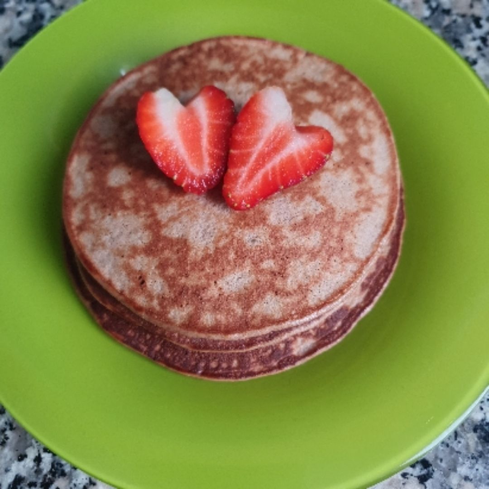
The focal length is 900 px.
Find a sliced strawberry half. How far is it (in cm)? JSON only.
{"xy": [270, 150], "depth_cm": 31.7}
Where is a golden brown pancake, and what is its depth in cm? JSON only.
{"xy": [222, 245], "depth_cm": 32.2}
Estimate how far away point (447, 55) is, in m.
0.36
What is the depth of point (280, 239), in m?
0.32
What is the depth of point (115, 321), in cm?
33.7
